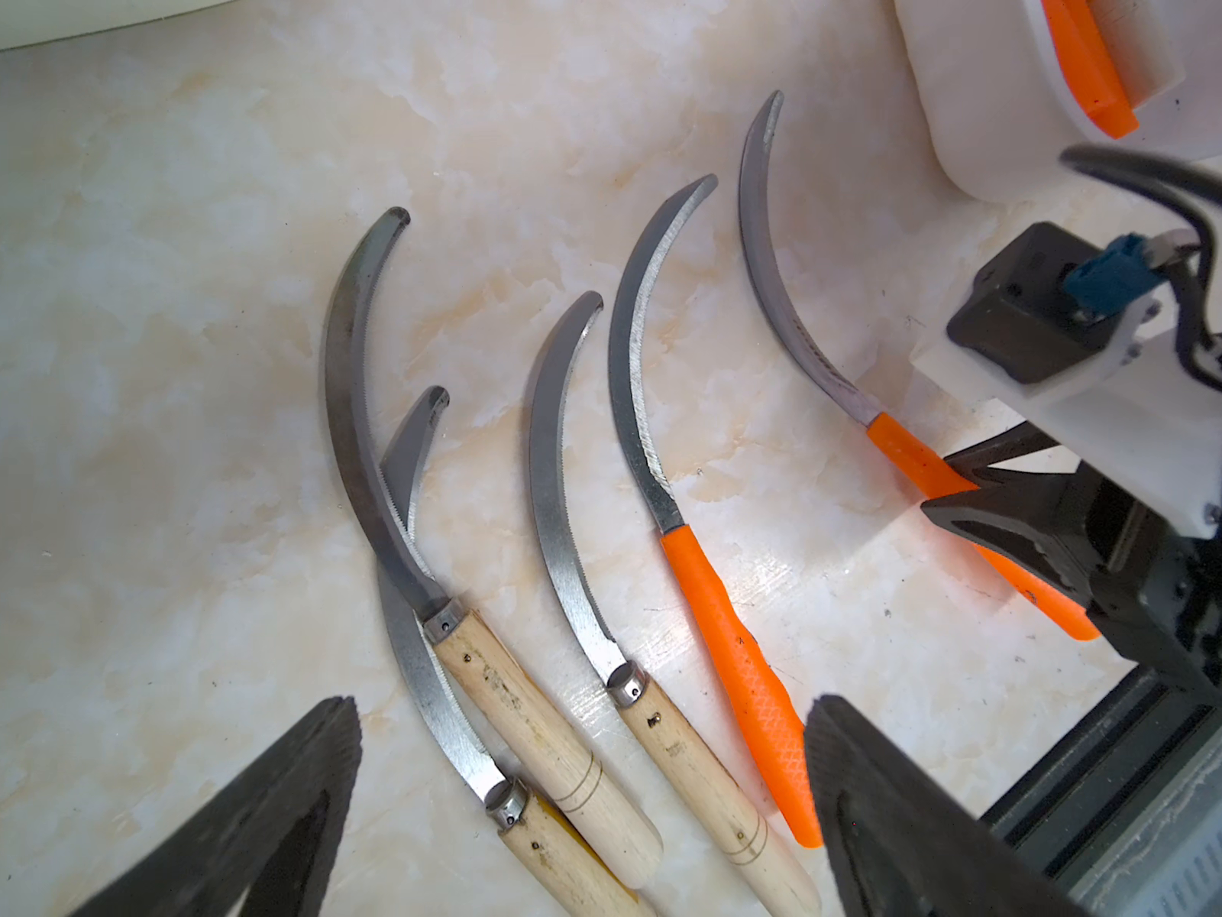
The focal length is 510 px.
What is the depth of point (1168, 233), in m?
0.127
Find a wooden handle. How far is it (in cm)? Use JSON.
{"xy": [522, 714], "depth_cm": 20.1}
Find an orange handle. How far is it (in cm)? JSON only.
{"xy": [771, 727], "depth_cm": 22.9}
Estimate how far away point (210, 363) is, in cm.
20.3
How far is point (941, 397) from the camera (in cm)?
27.7
